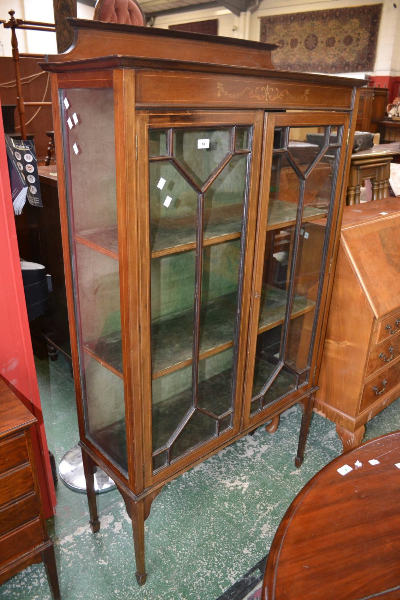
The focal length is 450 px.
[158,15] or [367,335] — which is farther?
[158,15]

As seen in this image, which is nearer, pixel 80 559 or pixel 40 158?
pixel 80 559

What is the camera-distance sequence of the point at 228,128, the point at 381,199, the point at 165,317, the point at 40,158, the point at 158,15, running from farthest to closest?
the point at 158,15
the point at 40,158
the point at 381,199
the point at 165,317
the point at 228,128

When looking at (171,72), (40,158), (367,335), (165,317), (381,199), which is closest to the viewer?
(171,72)

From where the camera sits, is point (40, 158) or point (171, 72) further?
point (40, 158)

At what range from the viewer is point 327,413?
7.32ft

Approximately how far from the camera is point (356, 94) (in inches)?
66.2

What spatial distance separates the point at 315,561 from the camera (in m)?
0.98

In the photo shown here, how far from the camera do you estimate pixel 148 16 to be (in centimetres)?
1071

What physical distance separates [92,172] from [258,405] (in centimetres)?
110

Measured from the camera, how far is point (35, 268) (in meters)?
1.98

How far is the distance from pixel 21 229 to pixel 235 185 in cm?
184

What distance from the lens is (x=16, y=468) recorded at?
1266 millimetres

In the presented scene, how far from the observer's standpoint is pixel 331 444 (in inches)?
93.3

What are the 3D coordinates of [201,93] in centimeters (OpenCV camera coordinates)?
(0, -54, 118)

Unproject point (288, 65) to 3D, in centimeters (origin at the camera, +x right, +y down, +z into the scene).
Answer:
(174, -461, 881)

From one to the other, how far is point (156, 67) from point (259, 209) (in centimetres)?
58

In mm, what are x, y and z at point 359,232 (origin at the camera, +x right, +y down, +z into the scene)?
(732, -309, 2057)

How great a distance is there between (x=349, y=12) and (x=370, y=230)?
7.33m

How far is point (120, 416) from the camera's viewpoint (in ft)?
4.87

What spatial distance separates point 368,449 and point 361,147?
1.95m

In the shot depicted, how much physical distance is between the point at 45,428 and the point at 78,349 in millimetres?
1072

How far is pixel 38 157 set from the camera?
5246 millimetres
